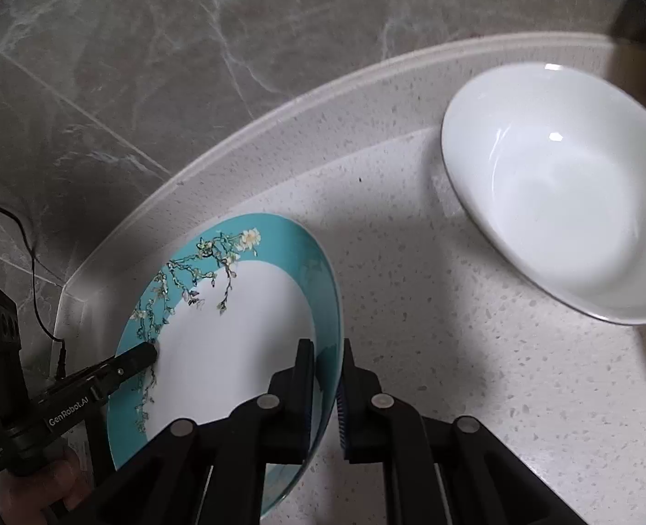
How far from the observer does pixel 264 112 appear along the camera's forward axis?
183 mm

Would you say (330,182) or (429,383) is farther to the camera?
(330,182)

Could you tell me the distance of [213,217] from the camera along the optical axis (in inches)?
10.51

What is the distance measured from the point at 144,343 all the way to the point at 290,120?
191 mm

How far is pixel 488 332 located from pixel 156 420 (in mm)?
207

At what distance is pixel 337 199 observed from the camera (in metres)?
0.20

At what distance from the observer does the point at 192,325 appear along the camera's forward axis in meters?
0.18

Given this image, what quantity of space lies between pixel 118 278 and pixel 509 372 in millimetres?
484

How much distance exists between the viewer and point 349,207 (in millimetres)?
193

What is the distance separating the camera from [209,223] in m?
0.27

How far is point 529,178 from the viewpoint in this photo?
0.14m

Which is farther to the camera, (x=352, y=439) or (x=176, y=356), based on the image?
(x=176, y=356)

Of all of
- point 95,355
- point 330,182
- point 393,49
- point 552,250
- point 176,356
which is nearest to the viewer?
point 552,250

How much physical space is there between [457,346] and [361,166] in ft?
0.47

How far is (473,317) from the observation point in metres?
0.13

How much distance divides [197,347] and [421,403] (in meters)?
0.14

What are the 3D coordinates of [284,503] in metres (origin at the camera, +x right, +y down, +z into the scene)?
(-0.024, 0.151, 0.128)

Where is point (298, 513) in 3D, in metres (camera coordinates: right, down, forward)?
(-0.015, 0.154, 0.122)

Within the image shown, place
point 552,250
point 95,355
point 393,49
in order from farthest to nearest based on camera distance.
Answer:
1. point 95,355
2. point 393,49
3. point 552,250

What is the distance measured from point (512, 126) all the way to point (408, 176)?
3.50 inches

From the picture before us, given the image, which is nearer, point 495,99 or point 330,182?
point 495,99

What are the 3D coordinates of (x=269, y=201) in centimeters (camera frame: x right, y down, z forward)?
(-4.6, -5.3, 23.7)

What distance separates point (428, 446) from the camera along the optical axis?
2.12 inches
